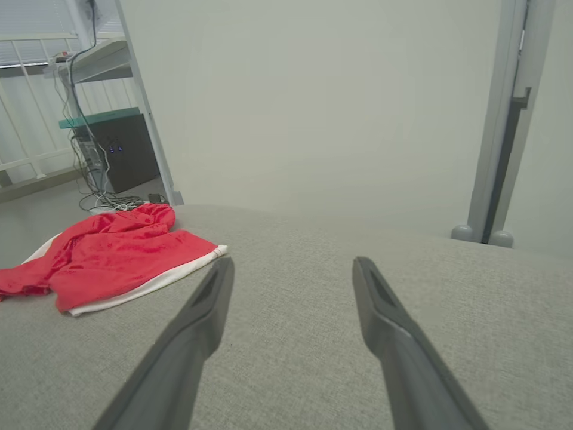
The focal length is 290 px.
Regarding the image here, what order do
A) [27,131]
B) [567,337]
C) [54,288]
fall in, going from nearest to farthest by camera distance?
[567,337] → [54,288] → [27,131]

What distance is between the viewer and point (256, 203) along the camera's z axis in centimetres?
92.9

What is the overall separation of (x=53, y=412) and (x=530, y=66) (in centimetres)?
71.6

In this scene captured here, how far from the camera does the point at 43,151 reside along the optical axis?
2474 mm

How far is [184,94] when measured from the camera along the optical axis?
0.90m

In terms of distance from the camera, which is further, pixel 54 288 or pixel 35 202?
pixel 35 202

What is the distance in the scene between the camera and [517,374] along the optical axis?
0.17m

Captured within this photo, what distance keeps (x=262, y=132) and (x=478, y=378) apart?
735 mm

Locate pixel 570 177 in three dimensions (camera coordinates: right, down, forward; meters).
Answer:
(0.477, -0.064, 0.486)

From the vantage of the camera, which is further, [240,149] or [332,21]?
[240,149]

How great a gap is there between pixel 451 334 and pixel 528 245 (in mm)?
501

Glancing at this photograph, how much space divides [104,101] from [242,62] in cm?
218.6

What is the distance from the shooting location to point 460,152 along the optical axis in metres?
0.57

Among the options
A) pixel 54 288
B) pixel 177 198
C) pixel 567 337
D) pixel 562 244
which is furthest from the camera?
pixel 177 198

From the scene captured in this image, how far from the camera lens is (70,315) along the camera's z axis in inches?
10.89

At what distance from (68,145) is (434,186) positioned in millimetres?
3020

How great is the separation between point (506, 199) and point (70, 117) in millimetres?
2119

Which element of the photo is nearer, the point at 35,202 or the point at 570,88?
the point at 570,88

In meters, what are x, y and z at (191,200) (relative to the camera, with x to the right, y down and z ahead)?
(-0.357, -0.051, 1.109)

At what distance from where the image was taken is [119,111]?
6.601 feet

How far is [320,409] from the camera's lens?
163 millimetres

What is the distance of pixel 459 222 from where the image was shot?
2.032 feet

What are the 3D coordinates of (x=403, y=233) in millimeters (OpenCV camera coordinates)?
(146, 23, 369)
